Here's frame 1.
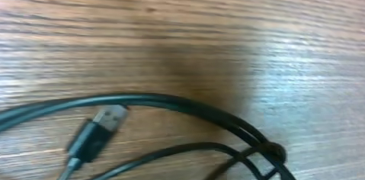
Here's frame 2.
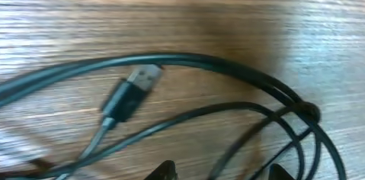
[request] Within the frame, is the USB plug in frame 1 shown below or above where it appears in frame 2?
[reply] Below
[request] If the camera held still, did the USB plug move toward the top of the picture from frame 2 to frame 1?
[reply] No
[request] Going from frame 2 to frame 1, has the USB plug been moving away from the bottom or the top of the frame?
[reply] The top
